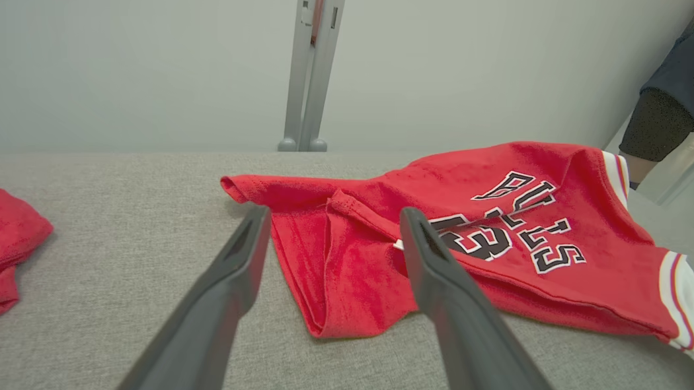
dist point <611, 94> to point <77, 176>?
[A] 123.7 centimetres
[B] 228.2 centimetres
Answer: A
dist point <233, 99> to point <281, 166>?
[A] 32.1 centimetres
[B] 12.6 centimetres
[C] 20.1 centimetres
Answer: A
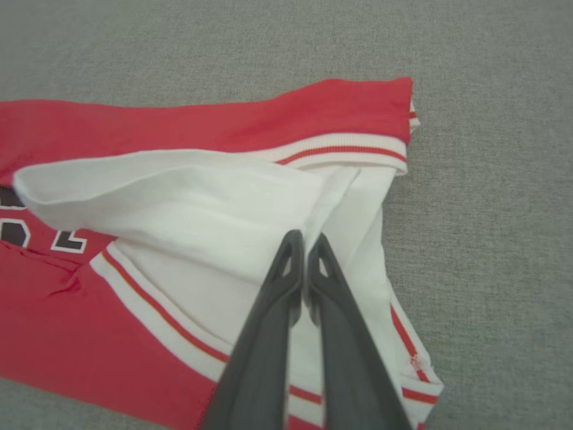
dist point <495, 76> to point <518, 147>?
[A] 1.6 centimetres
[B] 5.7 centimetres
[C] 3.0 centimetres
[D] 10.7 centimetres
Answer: B
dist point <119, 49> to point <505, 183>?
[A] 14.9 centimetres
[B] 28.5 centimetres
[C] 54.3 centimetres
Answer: B
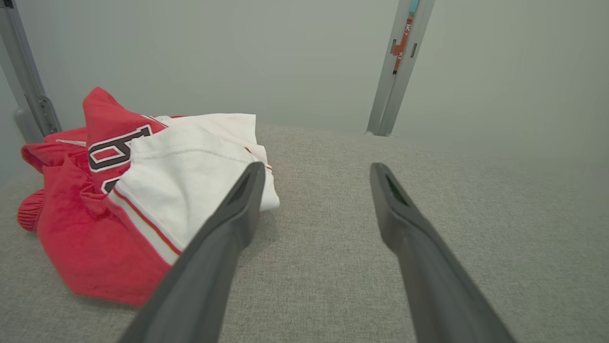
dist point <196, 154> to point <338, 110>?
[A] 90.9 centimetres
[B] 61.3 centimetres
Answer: B
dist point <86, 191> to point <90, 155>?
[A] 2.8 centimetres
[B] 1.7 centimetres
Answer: A
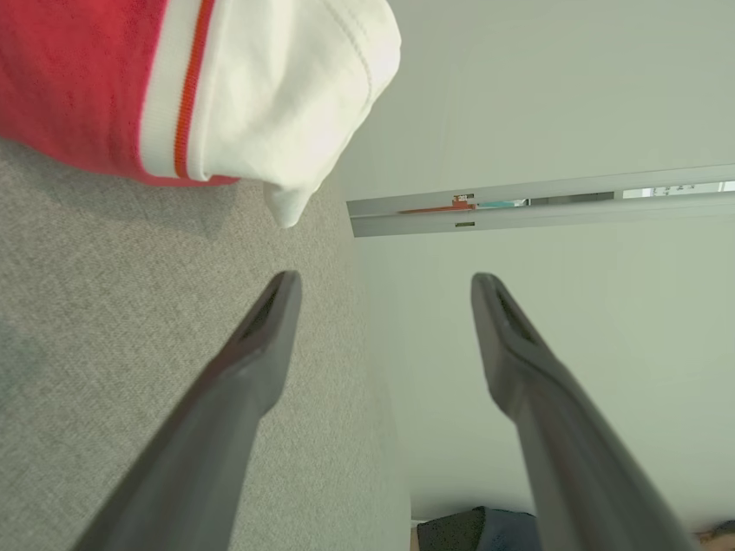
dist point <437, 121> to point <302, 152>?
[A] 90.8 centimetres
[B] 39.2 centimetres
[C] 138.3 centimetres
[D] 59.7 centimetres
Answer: D
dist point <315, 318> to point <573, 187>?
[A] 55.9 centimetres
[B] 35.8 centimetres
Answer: A
